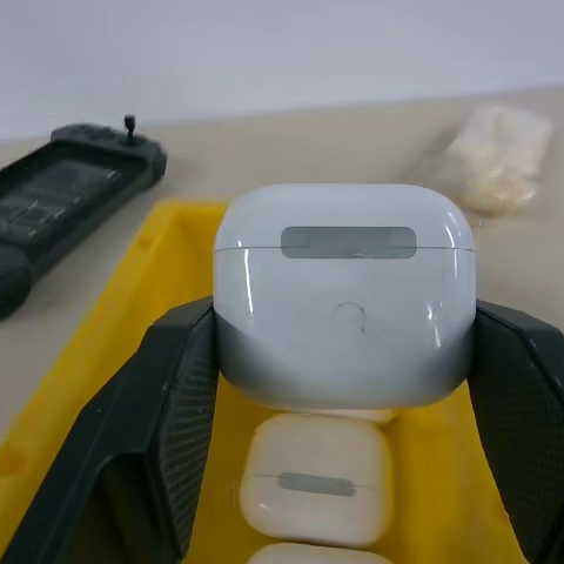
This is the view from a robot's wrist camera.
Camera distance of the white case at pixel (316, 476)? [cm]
It's 15.3 centimetres away.
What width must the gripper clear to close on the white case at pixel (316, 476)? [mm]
My estimate is 51 millimetres.
